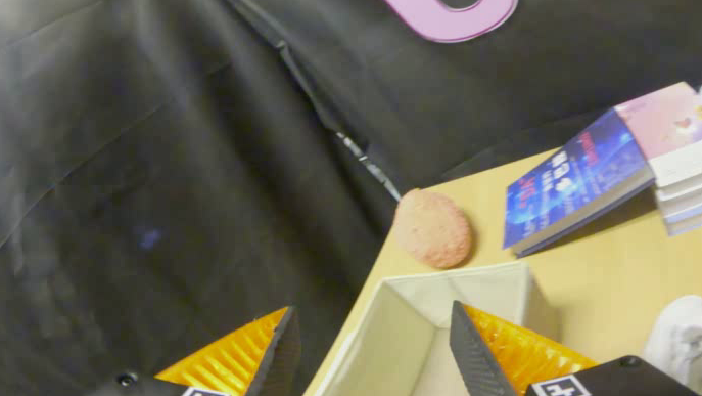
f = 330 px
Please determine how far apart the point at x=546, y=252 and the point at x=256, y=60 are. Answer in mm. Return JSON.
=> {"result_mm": 824}
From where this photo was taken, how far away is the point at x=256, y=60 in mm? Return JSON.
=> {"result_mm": 791}
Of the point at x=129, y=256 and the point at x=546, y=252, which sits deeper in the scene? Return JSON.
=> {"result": "point at x=129, y=256"}
